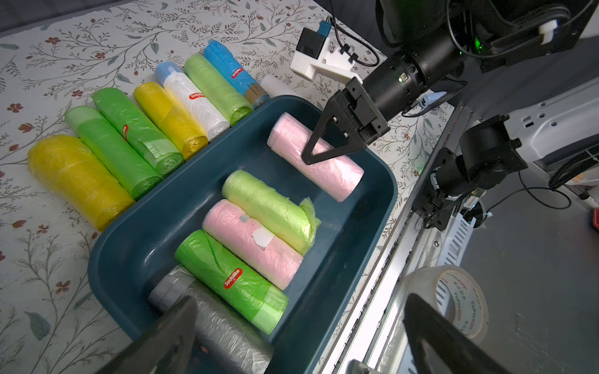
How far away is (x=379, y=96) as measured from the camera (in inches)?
9.02

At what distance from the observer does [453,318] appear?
1.093 feet

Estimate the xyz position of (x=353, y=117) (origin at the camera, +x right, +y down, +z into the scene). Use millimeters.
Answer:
(60, -71, 232)

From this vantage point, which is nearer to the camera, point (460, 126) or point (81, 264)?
point (81, 264)

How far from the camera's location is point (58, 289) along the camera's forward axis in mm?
241

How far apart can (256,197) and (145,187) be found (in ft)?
0.497

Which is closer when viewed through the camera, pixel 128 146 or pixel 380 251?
pixel 128 146

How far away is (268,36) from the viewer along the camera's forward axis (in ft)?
1.704

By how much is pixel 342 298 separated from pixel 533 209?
556mm

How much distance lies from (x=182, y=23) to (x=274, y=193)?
1.472 ft

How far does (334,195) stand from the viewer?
0.914 feet

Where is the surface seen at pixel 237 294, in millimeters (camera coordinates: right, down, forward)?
(-71, 118, 243)

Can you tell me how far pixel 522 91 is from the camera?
51.1 centimetres

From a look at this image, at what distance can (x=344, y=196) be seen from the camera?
274mm

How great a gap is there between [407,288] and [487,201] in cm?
29.9

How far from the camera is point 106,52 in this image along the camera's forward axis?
0.386 m

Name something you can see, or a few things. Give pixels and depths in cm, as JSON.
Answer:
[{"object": "pink roll", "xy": [337, 178], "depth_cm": 26.7}]

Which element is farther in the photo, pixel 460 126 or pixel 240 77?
pixel 460 126
